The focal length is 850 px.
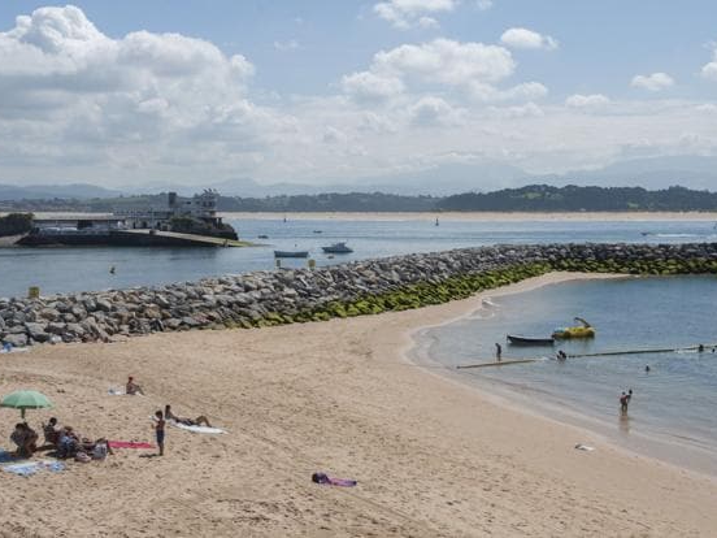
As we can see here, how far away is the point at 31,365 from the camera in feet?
84.5

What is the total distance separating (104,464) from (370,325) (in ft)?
79.0

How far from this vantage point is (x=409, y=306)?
4679 cm

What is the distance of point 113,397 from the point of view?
21.9 metres

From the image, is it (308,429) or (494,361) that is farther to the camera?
(494,361)

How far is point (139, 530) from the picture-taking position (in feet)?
43.3

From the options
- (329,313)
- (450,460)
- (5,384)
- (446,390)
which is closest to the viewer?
(450,460)

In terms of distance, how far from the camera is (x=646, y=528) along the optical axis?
50.7 ft

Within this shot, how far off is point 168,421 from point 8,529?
6941 millimetres

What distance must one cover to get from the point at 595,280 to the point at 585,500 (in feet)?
170

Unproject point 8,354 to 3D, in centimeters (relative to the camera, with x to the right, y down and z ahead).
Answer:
(-1145, 278, 2780)

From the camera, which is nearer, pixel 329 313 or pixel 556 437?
pixel 556 437

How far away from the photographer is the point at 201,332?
3482 centimetres

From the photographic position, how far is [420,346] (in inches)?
1392

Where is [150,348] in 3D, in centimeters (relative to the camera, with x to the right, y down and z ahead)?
(-732, 280, 2989)

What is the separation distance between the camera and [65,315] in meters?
32.3

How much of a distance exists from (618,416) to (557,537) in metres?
11.4

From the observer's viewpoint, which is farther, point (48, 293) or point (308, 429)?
point (48, 293)

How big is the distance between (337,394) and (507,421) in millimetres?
5077

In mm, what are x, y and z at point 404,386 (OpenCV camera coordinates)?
(1483, 3785, 27523)

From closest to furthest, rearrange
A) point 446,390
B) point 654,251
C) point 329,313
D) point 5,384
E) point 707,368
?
point 5,384 < point 446,390 < point 707,368 < point 329,313 < point 654,251

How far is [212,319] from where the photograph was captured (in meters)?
36.5

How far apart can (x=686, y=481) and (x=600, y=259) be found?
57.1 m
